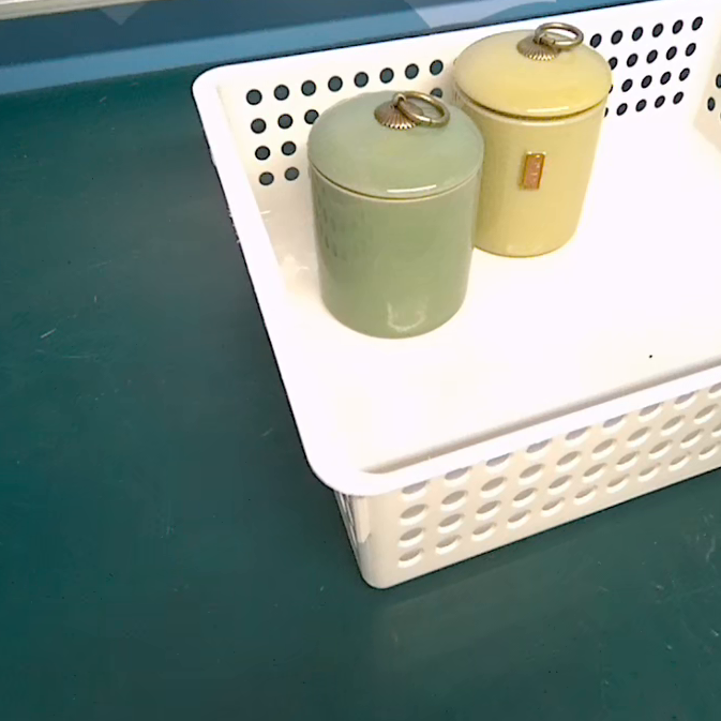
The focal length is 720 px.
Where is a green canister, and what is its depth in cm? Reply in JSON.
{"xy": [393, 149], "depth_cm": 30.6}
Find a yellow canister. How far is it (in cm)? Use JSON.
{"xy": [529, 78], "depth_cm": 34.4}
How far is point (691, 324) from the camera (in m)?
0.363
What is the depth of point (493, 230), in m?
0.385
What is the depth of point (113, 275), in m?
0.375
